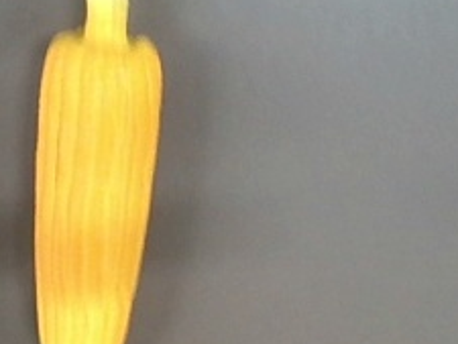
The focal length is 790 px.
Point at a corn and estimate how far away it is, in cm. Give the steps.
Position in the image: (94, 194)
Edge pixels: (34, 189), (154, 196)
Span in the image = √((154 − 34)² + (196 − 189)²) = 120 px
True span ≈ 5.2 cm
Depth = focal length × true span / span in the image = 790 × 5.2 / 120 = 34.2 cm
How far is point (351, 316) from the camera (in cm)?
38.2
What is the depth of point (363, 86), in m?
0.347
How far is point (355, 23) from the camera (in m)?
0.338
